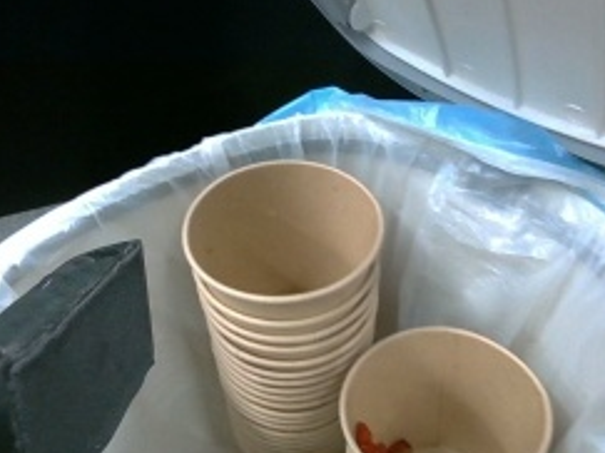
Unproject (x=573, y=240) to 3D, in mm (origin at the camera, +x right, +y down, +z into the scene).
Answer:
(101, 5, 195)

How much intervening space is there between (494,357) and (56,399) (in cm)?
18.5

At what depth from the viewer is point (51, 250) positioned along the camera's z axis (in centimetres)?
19.4

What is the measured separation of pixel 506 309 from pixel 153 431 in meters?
0.185

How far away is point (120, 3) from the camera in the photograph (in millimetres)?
903

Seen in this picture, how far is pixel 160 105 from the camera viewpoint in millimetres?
1063

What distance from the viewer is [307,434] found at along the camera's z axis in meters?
0.250

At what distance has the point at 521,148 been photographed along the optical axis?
0.194 m

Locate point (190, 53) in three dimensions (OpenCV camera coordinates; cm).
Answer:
(-20.1, -31.5, 99.9)

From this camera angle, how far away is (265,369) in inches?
8.45

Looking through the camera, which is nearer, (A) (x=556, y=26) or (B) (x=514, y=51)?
(A) (x=556, y=26)

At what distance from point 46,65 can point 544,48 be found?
0.991 metres

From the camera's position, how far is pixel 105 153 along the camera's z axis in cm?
113.5

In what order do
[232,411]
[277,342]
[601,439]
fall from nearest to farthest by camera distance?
[601,439], [277,342], [232,411]

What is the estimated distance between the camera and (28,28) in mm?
922

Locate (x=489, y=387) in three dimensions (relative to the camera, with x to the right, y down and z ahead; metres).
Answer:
(0.079, 0.067, 0.222)

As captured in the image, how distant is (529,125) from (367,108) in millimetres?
77

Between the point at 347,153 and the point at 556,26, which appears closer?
the point at 556,26

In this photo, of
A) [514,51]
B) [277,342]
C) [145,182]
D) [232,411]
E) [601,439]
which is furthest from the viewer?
[232,411]

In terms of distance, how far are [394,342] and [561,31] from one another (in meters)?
0.130

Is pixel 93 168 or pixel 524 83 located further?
pixel 93 168

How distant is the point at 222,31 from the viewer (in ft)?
3.211

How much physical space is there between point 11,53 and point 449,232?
956 mm
